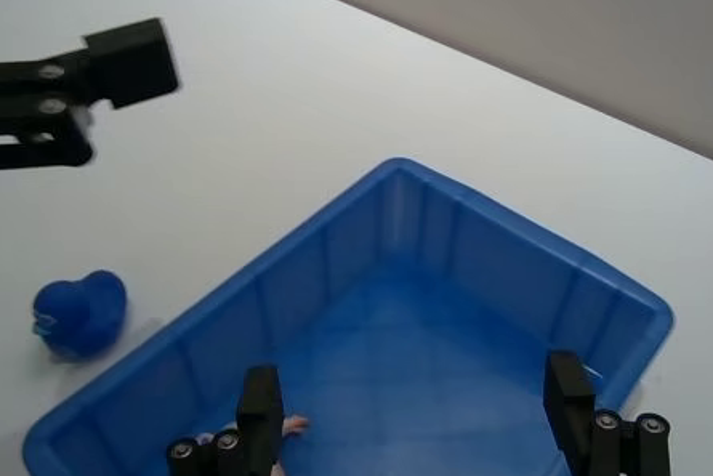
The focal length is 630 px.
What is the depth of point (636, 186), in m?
0.471
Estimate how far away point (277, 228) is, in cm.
43.4
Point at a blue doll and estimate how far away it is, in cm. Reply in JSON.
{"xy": [82, 313], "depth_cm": 33.9}
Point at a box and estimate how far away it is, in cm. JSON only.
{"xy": [446, 247], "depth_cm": 38.0}
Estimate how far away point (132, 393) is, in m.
0.277
